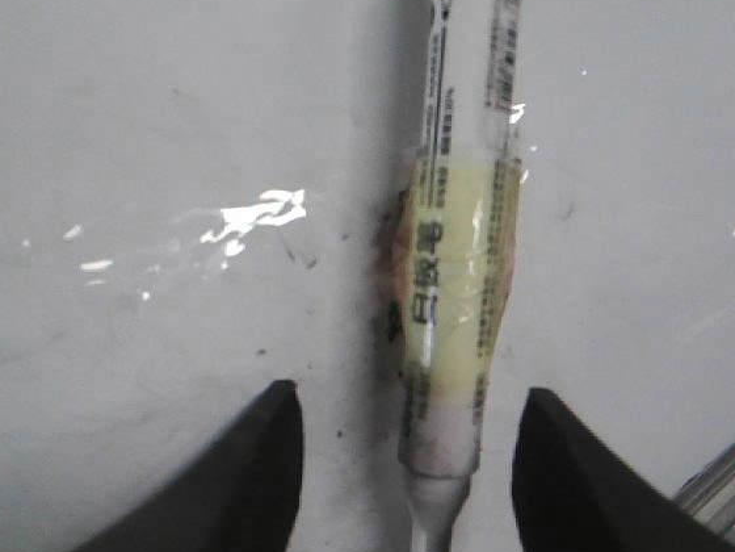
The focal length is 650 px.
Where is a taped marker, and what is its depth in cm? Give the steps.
Position in the image: (458, 268)
Endpoints: (394, 266), (510, 278)
Apparent size = √((510 − 394)² + (278 − 266)²) = 117 px
Physical size ≈ 2.2 cm
Distance = focal length × physical size ÷ apparent size = 650 × 2.2 ÷ 117 = 12.2 cm
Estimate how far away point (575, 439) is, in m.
0.092
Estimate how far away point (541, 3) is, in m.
0.150
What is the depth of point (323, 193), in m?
0.127
